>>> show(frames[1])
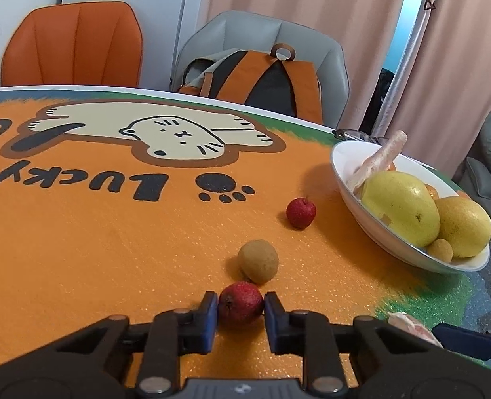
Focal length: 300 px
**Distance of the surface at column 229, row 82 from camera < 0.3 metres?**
no

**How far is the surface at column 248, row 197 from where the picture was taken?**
approx. 0.261 metres

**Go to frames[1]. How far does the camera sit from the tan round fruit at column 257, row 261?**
approx. 0.179 metres

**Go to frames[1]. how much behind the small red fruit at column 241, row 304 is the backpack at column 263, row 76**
approx. 0.536 metres

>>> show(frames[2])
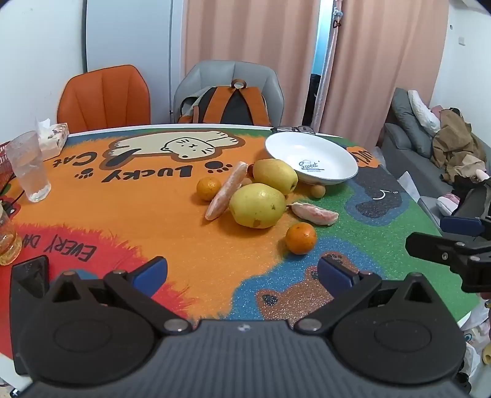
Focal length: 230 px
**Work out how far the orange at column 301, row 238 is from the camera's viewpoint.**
approx. 0.279 metres

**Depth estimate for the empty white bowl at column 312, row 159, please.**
approx. 0.499 metres

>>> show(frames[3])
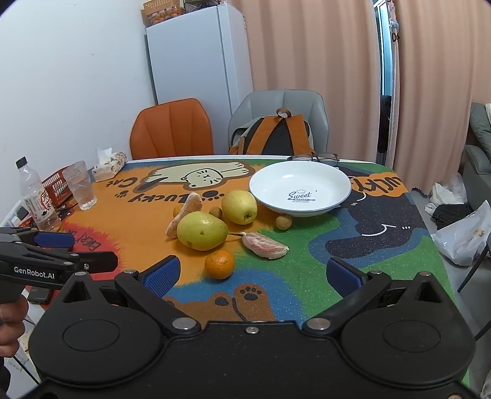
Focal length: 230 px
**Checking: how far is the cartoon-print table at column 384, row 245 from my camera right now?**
approx. 0.324 metres

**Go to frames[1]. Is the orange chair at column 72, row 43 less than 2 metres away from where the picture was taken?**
yes

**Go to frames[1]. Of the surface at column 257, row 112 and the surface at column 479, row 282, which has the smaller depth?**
the surface at column 479, row 282

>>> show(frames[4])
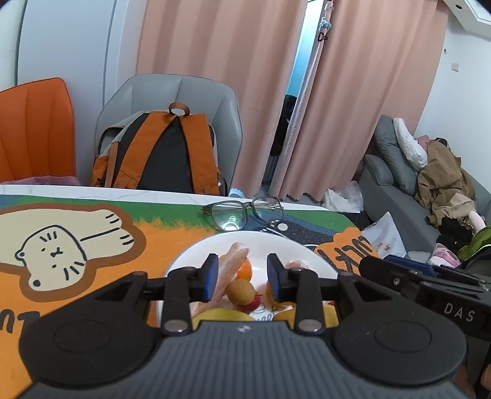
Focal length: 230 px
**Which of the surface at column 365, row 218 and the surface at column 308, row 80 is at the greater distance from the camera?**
the surface at column 365, row 218

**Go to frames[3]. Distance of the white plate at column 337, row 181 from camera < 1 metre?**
yes

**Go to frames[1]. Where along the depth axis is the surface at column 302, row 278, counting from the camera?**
approx. 0.199 metres

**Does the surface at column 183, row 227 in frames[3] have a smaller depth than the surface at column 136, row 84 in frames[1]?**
yes

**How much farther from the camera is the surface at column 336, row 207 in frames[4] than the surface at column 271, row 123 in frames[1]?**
1.341 metres

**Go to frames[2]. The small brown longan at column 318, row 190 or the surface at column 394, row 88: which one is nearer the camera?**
the small brown longan at column 318, row 190

